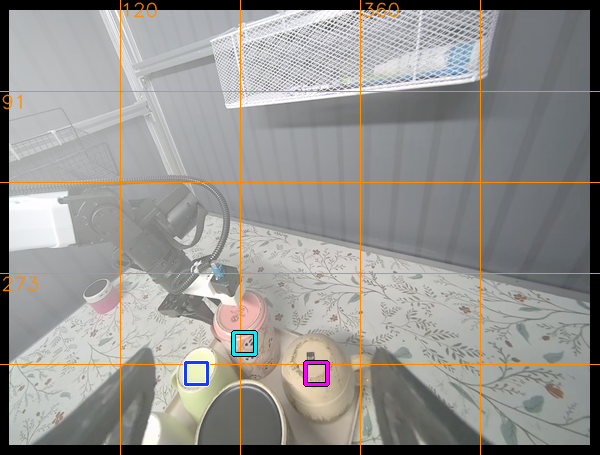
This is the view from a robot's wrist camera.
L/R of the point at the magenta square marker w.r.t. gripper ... Right
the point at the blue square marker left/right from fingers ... Left 10 centimetres
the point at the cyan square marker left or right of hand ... Left
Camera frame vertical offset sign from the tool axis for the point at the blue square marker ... Down
